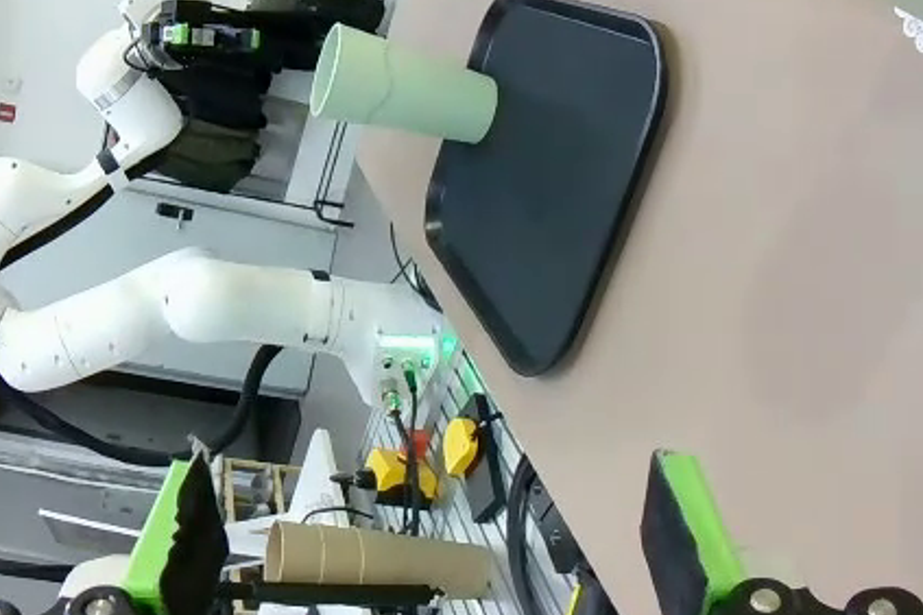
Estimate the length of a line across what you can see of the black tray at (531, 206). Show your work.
Real size ≈ 26.4 cm
Opposite edges: (490, 332), (594, 8)
Size in the image = √((594 - 490)² + (332 - 8)²) = 340 px
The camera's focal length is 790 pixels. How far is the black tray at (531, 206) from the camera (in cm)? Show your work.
Depth = focal length · real size / size in the image = 790 · 26.4 / 340 = 61.3 cm
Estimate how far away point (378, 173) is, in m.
1.054
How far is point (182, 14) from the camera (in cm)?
93.0
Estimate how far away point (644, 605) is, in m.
0.398
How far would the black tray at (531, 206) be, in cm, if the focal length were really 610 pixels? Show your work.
Depth = focal length · real size / size in the image = 610 · 26.4 / 340 = 47.4 cm
